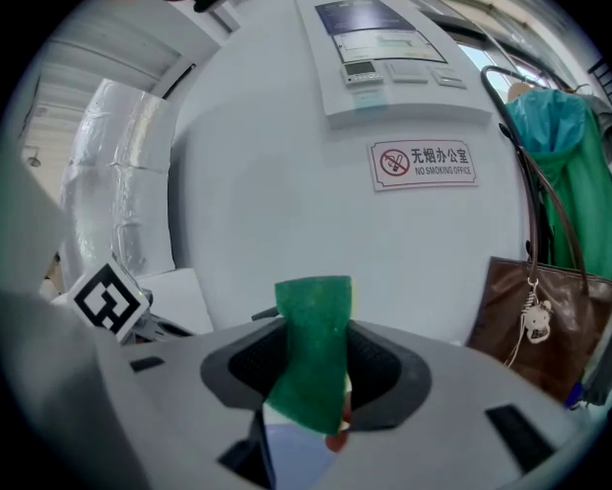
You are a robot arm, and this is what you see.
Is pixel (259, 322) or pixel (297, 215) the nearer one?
pixel (259, 322)
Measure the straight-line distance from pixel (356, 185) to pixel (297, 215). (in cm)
15.0
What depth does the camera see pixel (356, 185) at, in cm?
29.9
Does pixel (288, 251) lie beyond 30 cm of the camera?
Yep
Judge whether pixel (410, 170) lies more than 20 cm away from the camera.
Yep
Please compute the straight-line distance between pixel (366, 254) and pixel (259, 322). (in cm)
26.4
